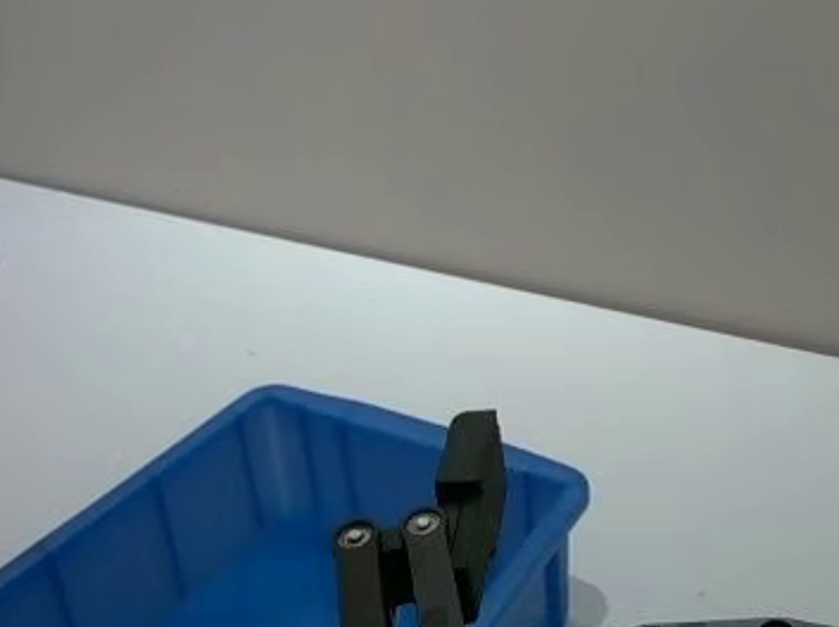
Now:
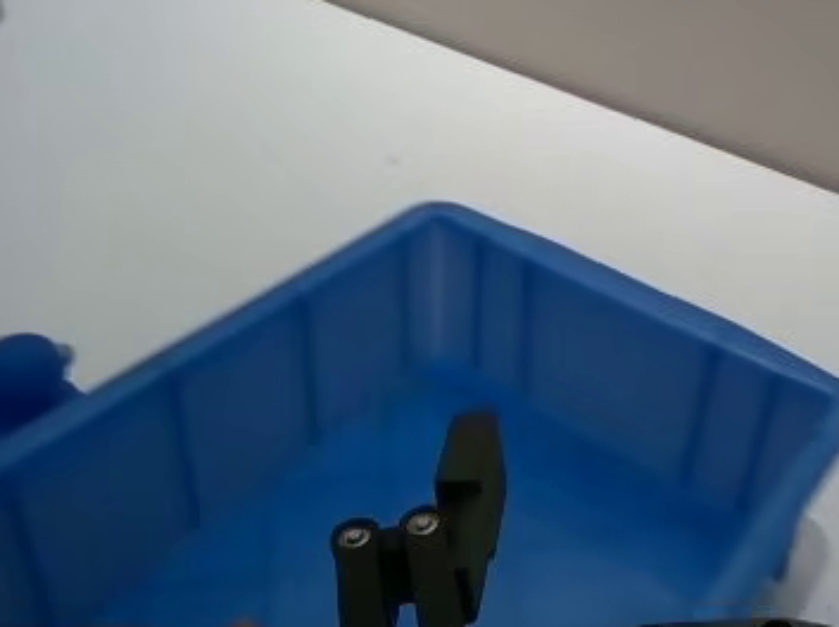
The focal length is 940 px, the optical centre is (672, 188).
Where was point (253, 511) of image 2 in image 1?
out of view
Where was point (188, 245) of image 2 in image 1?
[70, 457]
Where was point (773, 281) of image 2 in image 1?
[574, 401]
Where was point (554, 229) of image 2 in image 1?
[389, 389]
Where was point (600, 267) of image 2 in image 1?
[396, 417]
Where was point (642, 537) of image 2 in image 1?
hidden
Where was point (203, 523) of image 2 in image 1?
out of view
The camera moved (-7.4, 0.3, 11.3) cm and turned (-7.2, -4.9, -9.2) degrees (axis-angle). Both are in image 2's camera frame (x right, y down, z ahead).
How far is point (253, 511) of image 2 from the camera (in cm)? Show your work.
Same point in image 1: out of view, so can't triangulate
Depth by eye ~ 30.3 cm
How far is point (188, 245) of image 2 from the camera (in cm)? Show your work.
Same point in image 1: (70, 457)
Lens distortion: too large to triangulate
Depth by eye ~ 43.0 cm
